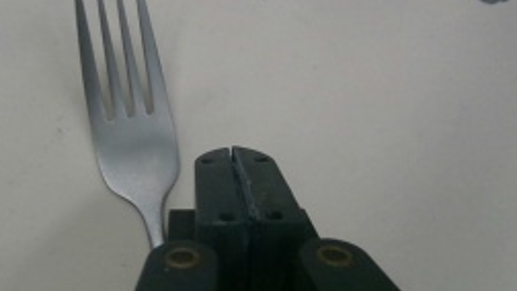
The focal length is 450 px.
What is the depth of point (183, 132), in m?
0.137
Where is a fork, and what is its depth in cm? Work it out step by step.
Pixel: (130, 123)
Edge pixels: (88, 116), (167, 102)
Span in pixels = √((167 − 88)² + (116 − 102)²) = 80 px
Physical span ≈ 2.4 cm
Distance = focal length × physical span ÷ span in pixels = 450 × 2.4 ÷ 80 = 13.5 cm
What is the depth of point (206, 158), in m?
0.100
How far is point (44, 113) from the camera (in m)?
0.133
